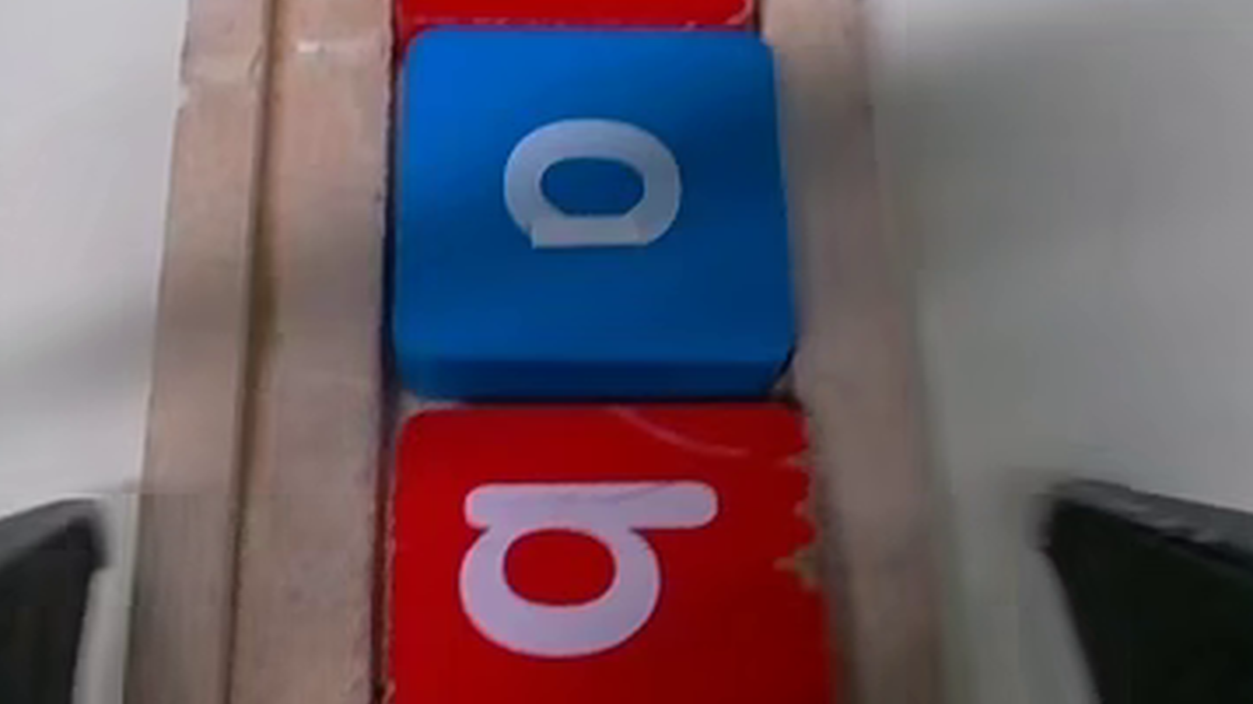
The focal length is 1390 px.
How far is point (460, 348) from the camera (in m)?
0.106
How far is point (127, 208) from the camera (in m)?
0.123
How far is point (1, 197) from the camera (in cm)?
12.4
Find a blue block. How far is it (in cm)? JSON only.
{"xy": [593, 253], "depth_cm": 10.9}
